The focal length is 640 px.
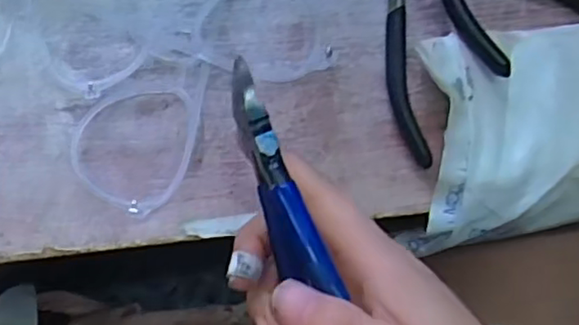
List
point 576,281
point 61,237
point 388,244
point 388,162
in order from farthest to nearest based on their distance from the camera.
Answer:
point 576,281 > point 388,162 > point 61,237 > point 388,244

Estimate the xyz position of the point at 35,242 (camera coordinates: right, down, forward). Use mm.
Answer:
(-115, 36, 281)

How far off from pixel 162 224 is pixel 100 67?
0.080 m

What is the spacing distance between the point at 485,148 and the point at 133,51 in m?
0.170

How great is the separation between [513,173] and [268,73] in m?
0.123

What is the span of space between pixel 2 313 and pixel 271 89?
0.292 m

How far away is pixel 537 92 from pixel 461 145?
0.053m

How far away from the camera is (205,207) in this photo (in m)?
0.296

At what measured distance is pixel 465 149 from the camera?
30.0cm

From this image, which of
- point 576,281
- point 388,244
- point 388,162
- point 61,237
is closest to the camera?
point 388,244

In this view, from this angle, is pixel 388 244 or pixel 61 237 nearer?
pixel 388 244

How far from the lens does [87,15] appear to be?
29.8 cm

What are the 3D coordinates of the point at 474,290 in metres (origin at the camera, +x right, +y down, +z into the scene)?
(0.168, 0.118, 0.612)

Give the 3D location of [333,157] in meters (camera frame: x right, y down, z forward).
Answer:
(0.020, -0.003, 0.310)

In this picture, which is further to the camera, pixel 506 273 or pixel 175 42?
pixel 506 273

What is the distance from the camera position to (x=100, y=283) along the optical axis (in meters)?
0.787

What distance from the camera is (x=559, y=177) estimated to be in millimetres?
311

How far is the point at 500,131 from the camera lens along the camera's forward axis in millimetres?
312

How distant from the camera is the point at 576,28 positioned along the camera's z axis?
1.095 ft

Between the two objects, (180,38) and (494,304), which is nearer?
(180,38)

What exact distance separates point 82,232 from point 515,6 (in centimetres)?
24.2

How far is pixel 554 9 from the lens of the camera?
1.108ft

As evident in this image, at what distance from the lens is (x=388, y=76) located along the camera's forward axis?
1.030ft
